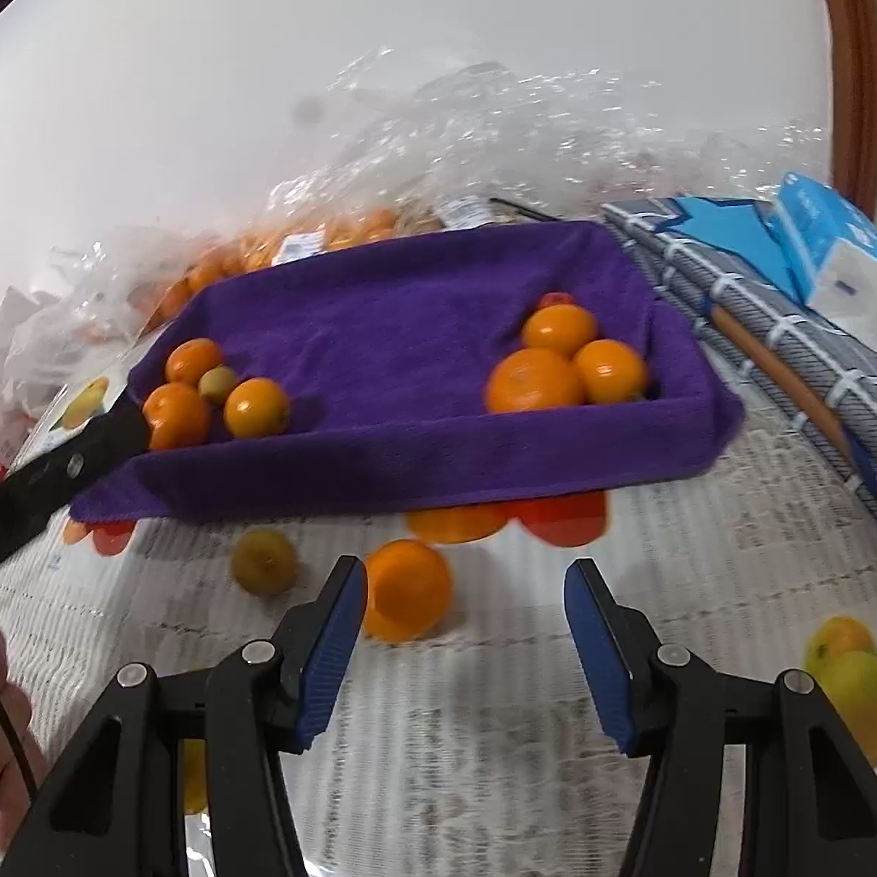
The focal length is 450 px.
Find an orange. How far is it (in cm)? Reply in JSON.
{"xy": [538, 377], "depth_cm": 17.5}
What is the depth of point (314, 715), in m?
0.07
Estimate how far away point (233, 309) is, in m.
0.32
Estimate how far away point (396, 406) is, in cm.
22.3
